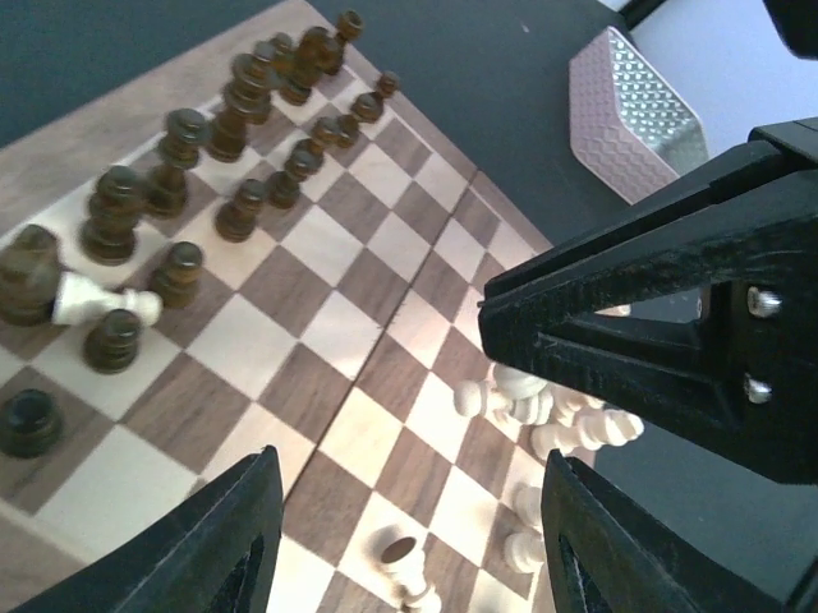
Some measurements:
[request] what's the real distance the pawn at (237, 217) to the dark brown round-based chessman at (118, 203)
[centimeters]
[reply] Looks like 4.9 centimeters.
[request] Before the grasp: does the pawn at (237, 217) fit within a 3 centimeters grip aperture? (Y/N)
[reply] Y
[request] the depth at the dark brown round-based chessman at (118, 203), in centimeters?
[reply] It's roughly 14.1 centimeters from the lens.
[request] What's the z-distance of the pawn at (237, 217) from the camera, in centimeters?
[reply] The pawn at (237, 217) sits about 18.6 centimeters away.
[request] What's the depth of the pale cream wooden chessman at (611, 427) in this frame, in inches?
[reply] Maybe 8.6 inches.
